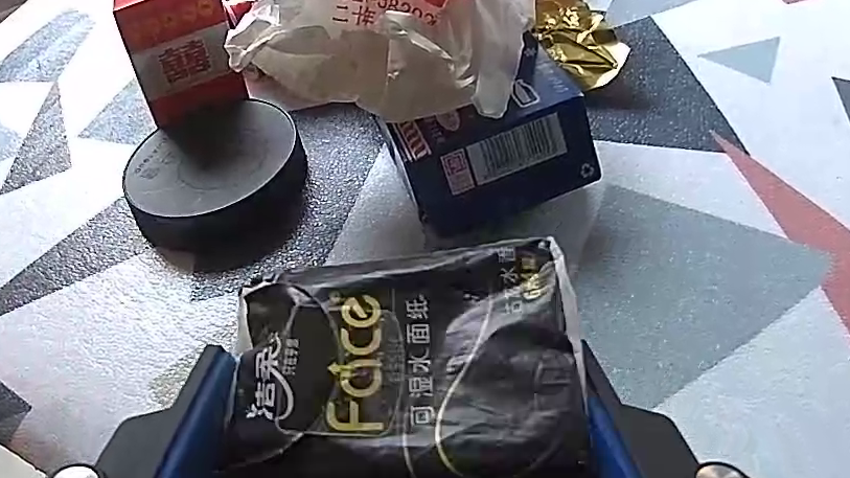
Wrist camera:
Which object is physically narrower, the black round lid or the black packet? Answer: black packet
Which way does the black round lid have to go in the picture to reach the black packet? Up or down? Answer: down
Against the black packet as a reference, what is the depth of the white plastic bag at pixel (410, 29) relative to the camera? Answer farther or closer. Answer: farther
Express, in the camera's frame, the shift needed to bring the white plastic bag at pixel (410, 29) to the location of the blue box at pixel (475, 172): left/right, up/down, forward/back. Give it in cm. Positive means right and down and forward. Answer: +2.6, +5.5, +1.1
The black round lid is the goal; which way does the black packet move relative to the camera: farther or closer? Answer: farther
When the black packet is moved to the black round lid, does it go right or left in the photo? Answer: left
